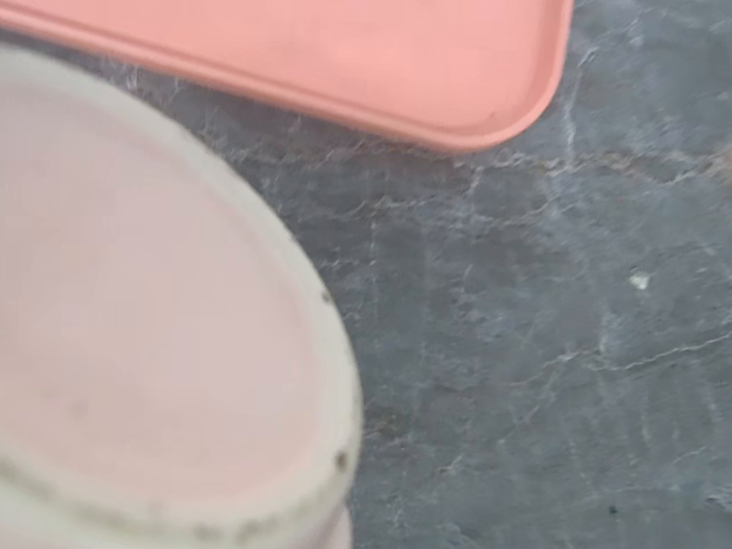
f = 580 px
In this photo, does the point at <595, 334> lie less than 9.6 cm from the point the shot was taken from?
no
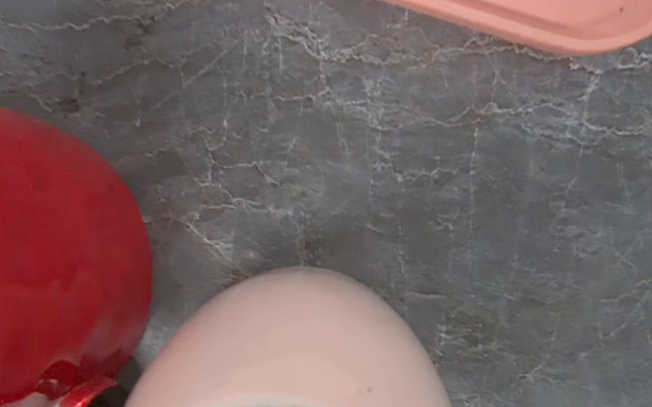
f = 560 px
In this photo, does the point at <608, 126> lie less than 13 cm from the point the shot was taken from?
no
